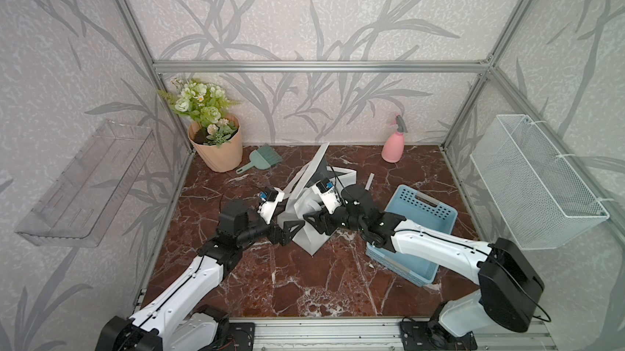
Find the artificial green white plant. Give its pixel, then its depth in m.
(207, 113), 0.932 m
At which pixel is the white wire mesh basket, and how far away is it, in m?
(545, 206), 0.622 m
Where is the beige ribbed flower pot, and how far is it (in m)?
(227, 157), 1.037 m
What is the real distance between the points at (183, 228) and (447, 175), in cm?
107.3
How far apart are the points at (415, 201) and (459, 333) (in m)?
0.462
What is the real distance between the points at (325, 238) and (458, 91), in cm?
78.5
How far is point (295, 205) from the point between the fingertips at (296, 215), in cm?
4.3
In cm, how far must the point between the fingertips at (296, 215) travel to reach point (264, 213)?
11.2
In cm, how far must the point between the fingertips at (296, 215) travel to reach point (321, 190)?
12.2
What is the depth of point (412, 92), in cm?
107.6
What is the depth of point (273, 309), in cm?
80.0
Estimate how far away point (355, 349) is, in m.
0.742
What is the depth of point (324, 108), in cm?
113.6
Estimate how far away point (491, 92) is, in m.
0.989
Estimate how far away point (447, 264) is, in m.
0.512
